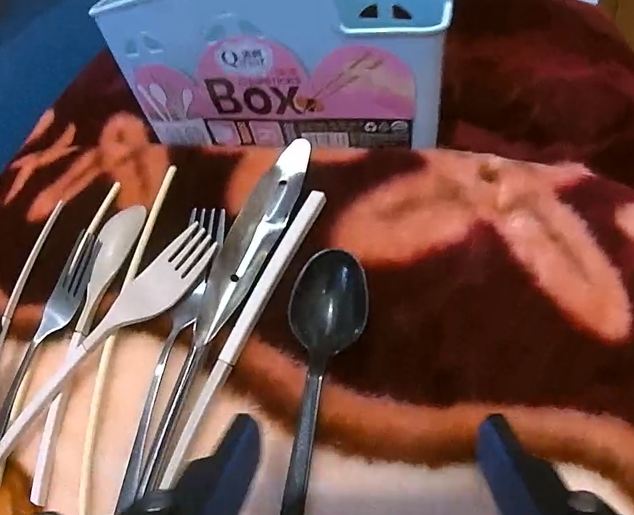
depth of point x=116, y=388 (mm): 162
point x=573, y=386 observed depth (mm): 127
distance from camera to point x=612, y=317 (mm): 138
range to point x=521, y=242 (mm): 166
point x=221, y=326 range from camera (mm): 165
closest between point x=136, y=342 and point x=583, y=504: point x=583, y=504
